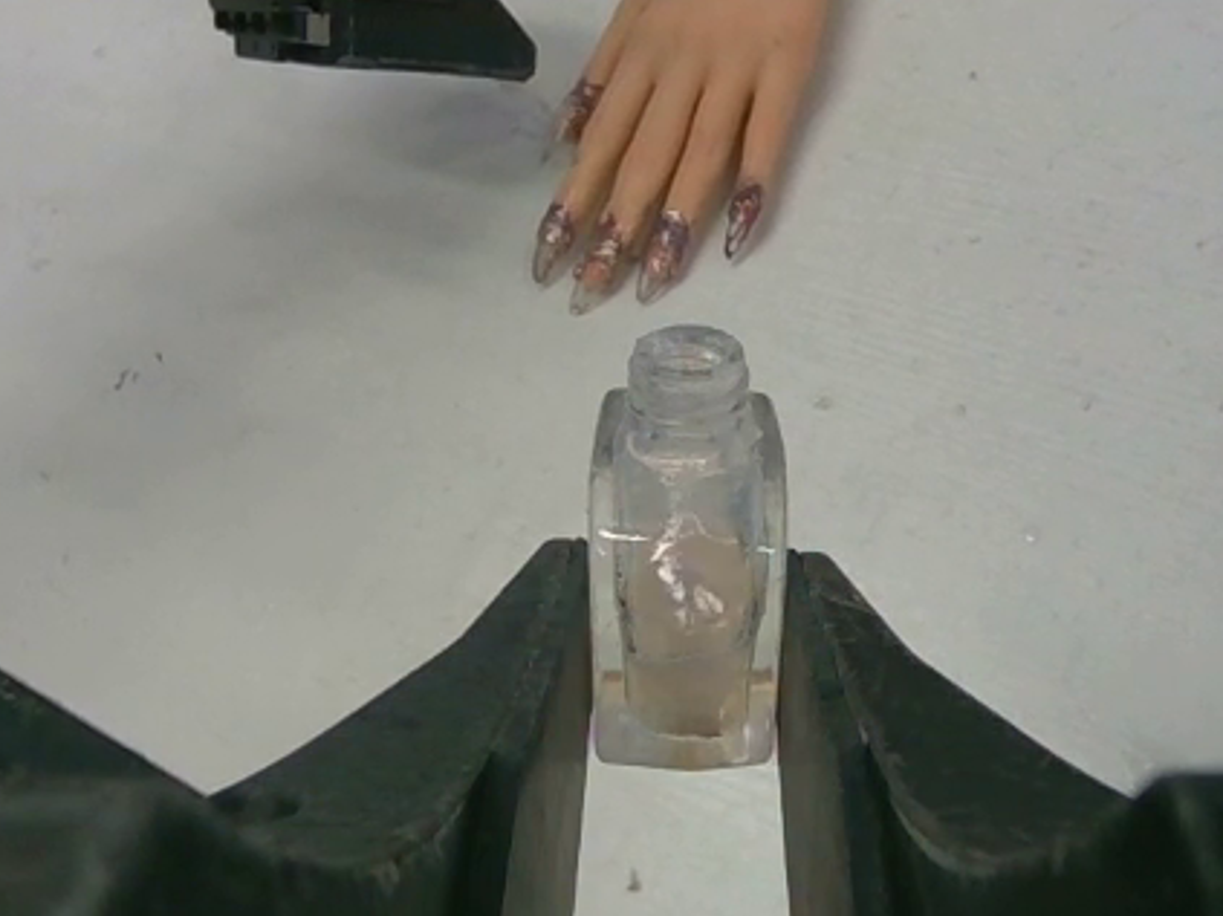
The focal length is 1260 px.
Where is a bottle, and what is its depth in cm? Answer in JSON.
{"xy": [686, 463], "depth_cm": 12.3}
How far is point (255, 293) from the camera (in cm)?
48.0
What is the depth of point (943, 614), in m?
0.362
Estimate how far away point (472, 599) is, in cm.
39.8
